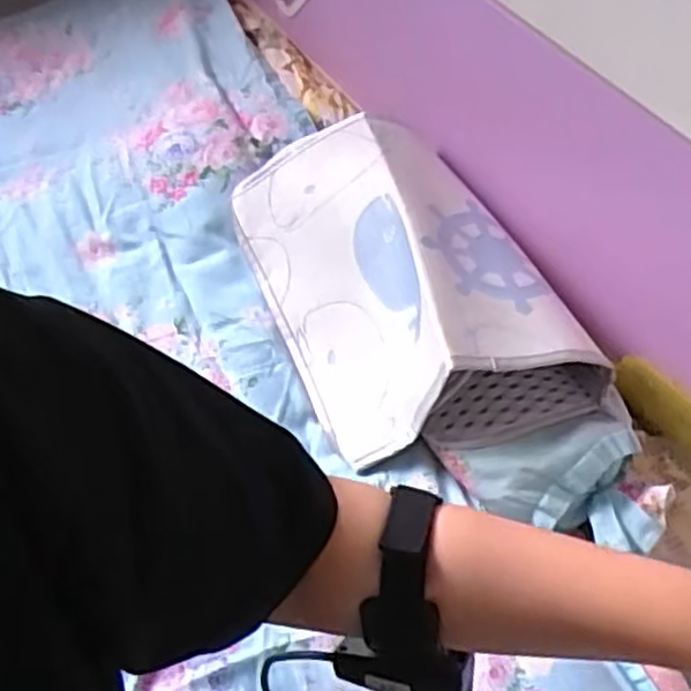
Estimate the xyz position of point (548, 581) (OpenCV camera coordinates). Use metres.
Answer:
(0.090, 0.106, 0.370)

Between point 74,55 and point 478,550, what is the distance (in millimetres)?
991

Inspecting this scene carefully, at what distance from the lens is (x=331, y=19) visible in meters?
0.980

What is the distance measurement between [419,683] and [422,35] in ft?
2.246

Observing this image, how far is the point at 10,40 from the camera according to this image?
1178 mm

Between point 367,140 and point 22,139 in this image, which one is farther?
point 22,139

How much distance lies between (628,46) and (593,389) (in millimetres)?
472

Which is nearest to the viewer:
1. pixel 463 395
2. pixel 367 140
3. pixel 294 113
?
pixel 463 395

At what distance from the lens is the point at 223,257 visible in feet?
2.737

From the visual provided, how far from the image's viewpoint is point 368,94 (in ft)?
3.288

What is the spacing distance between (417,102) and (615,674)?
641 millimetres

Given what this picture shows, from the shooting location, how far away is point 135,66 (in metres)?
1.045

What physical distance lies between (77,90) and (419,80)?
1.537ft

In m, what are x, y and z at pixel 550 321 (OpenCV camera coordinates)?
(0.162, -0.020, 0.652)

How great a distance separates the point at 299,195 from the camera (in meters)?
0.796

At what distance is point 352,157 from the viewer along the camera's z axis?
76.7 cm

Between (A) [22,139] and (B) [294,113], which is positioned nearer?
(B) [294,113]

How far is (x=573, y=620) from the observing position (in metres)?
0.367

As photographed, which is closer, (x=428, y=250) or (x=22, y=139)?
(x=428, y=250)

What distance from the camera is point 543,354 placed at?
0.619 m

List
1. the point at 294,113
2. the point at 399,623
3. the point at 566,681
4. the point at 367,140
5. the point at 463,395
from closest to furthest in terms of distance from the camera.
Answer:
the point at 399,623
the point at 566,681
the point at 463,395
the point at 367,140
the point at 294,113

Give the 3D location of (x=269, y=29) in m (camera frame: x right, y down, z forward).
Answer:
(-0.103, -0.425, 1.068)

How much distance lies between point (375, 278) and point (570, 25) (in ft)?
1.357
